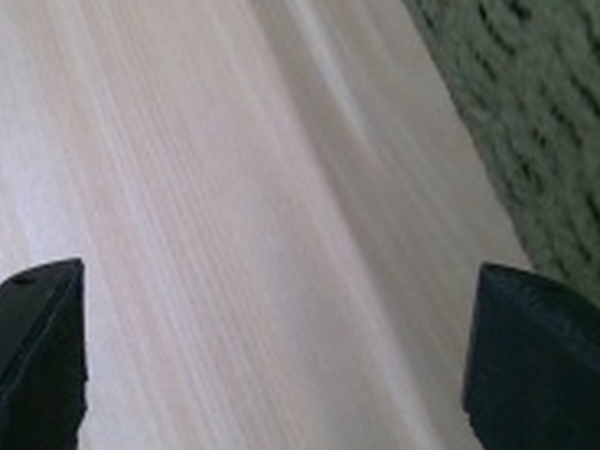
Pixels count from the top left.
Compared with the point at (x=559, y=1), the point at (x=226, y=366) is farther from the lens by 4.5 cm.
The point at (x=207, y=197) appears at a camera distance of 20.9 cm.
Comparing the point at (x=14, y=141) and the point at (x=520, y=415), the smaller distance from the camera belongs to the point at (x=520, y=415).
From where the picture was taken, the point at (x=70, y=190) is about 20.9 cm away.
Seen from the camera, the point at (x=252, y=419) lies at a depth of 19.0 cm.
